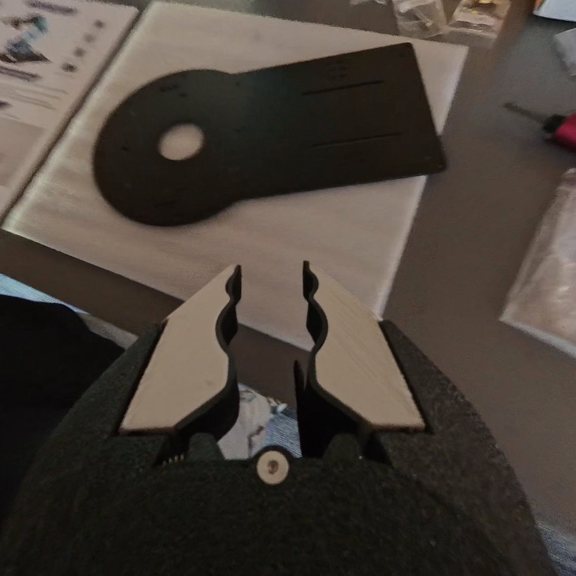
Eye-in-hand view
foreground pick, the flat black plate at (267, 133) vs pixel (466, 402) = pixel (466, 402)
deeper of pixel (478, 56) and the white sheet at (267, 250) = pixel (478, 56)
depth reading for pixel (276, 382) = 7.0 inches
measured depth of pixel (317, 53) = 9.9 inches
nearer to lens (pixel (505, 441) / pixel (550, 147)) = pixel (505, 441)
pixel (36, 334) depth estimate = 8.1 inches
